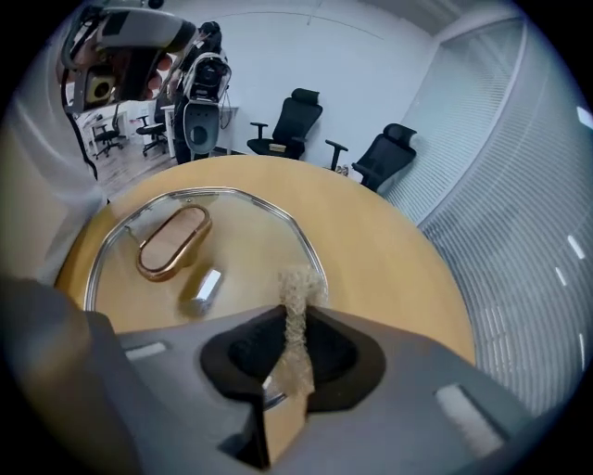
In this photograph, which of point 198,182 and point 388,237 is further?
point 388,237

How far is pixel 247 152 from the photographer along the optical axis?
1862 mm

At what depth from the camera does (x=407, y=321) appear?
0.180 meters

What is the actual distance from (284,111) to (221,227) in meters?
1.856

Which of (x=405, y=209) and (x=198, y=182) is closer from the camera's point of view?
(x=198, y=182)

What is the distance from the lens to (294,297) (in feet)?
0.342

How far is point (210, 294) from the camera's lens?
0.130 meters

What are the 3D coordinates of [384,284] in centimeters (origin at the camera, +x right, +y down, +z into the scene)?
(15.3, 8.5, 21.7)

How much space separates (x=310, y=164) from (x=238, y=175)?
0.279m

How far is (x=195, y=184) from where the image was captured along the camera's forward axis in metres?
0.226

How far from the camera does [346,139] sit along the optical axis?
1464 millimetres

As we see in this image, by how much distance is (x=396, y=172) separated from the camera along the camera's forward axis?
916mm

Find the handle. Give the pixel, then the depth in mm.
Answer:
(173, 242), 84 mm

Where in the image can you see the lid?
(199, 250)

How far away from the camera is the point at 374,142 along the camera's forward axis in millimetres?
1141

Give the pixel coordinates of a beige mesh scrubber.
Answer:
[298,295]

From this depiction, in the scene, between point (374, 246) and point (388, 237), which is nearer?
point (374, 246)

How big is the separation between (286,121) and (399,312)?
1.927 m

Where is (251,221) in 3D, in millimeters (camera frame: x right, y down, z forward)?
(-71, -23, 211)

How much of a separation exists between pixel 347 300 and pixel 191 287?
0.195 metres
